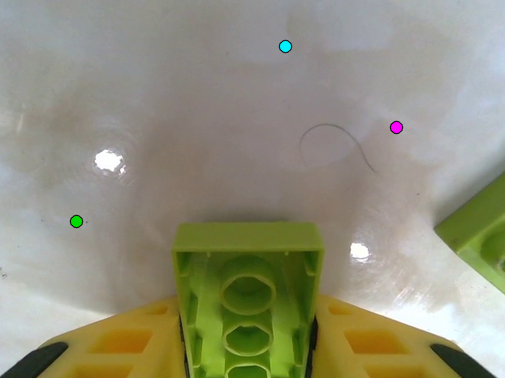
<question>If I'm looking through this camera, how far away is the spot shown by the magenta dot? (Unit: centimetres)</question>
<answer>7.1</answer>
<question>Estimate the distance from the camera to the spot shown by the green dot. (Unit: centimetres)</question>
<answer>7.7</answer>
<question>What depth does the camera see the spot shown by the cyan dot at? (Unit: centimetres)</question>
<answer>6.2</answer>
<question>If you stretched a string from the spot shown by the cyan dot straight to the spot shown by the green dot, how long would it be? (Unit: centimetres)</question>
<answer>6.3</answer>
